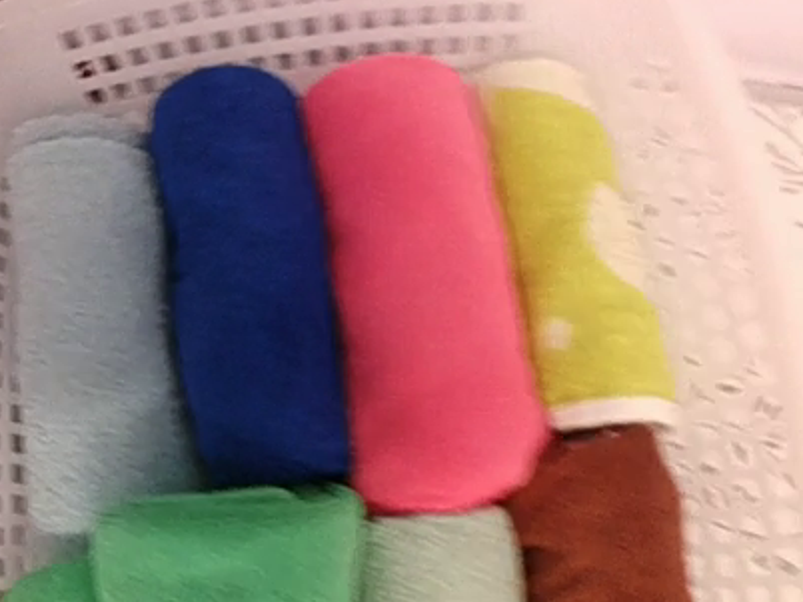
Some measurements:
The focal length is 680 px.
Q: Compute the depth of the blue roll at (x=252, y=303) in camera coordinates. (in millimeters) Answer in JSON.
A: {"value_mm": 195}
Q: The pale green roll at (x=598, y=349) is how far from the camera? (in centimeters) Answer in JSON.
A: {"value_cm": 18.3}
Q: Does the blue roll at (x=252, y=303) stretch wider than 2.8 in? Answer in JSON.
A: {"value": false}
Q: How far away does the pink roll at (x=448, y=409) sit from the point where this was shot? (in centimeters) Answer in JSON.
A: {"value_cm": 18.5}
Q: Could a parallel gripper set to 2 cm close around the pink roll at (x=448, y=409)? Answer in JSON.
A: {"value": false}
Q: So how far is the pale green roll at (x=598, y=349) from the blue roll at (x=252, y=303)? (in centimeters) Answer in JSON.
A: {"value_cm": 10.1}
